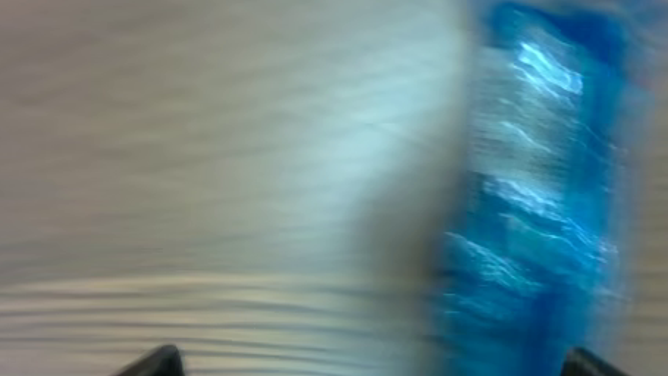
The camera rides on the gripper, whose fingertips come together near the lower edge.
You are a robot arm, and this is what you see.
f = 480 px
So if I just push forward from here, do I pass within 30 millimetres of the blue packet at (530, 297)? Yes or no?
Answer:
No.
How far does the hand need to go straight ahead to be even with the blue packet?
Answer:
82 millimetres.
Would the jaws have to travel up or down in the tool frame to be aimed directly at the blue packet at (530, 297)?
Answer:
Down.
